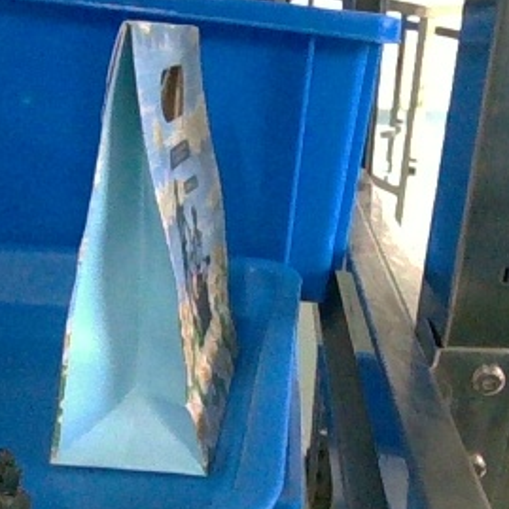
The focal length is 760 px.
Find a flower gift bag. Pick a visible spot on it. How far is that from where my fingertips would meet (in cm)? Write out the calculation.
Where the fingertips would meet: pixel (336, 477), depth ≈ 10.1 cm
Flower gift bag: pixel (150, 337), depth ≈ 27.1 cm
Ahead = object depth - fingertip depth = 27.1 - 10.1 = 17.0 cm
Right of the fingertips ≈ -5.1 cm
Down from the fingertips ≈ -1.1 cm
Straight-line distance = sqrt(ahead^2 + right^2 + down^2) = sqrt(17.0^2 + (-5.1)^2 + (-1.1)^2) = 17.8 cm
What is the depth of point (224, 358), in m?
0.34
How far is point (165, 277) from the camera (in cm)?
25.9
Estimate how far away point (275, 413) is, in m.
0.27
